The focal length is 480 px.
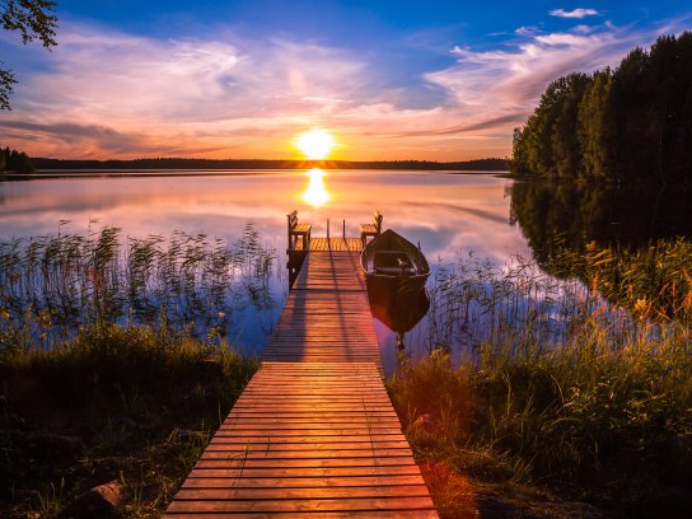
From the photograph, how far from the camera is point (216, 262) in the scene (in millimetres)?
17122

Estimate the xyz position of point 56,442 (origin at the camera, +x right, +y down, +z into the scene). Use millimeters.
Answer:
(-3174, 2003, 5344)

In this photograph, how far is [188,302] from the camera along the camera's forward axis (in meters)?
14.4

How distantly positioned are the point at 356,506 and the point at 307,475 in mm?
583

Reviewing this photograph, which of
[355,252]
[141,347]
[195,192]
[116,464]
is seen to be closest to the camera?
[116,464]

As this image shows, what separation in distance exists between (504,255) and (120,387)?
60.6 feet

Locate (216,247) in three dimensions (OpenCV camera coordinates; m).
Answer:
(-6.05, -0.56, 22.71)

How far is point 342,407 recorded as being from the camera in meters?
5.48

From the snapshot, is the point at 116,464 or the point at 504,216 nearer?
the point at 116,464

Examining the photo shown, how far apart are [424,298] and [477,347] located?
4216 millimetres

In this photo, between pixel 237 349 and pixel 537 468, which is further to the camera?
pixel 237 349

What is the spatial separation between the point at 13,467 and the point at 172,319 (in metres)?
8.24

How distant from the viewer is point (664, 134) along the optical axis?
153ft

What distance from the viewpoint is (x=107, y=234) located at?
15.6 metres

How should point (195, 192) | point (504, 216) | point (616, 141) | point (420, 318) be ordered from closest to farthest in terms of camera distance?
point (420, 318), point (504, 216), point (616, 141), point (195, 192)

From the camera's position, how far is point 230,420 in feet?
16.7

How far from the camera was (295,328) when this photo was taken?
9.74 metres

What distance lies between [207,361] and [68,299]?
27.1 ft

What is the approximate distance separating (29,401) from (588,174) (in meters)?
64.5

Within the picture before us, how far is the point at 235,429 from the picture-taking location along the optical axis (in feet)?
16.0

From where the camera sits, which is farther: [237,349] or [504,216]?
[504,216]

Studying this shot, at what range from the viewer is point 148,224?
105ft

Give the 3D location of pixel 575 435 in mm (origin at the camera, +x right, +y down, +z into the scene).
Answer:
(2640, 2026, 5505)
